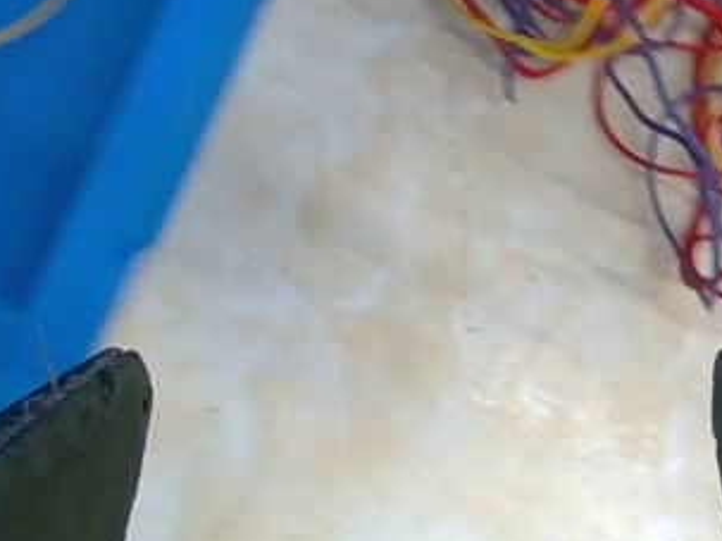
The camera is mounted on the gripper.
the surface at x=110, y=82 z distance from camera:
0.263 m
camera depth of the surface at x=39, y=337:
0.211 m
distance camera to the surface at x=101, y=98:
0.263 m
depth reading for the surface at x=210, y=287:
0.271 m
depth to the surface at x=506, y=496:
0.279 m
